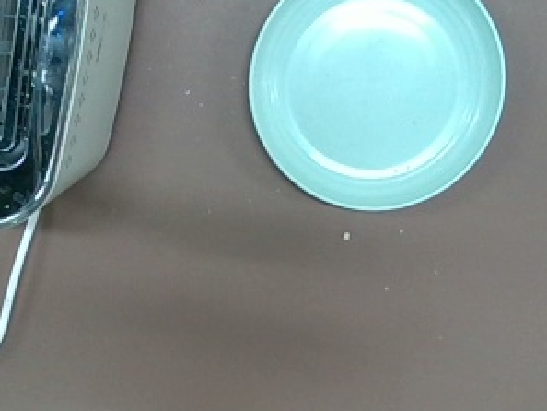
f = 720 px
lens-to-point at (463, 400) distance - 25 inches.
nearest pick (the point at (24, 69), the point at (124, 356)) - The point at (24, 69).
the point at (153, 13) depth value - 22 inches.
the point at (314, 48) depth from viewpoint - 22 inches.
camera-to-point at (431, 288) distance - 25 inches.
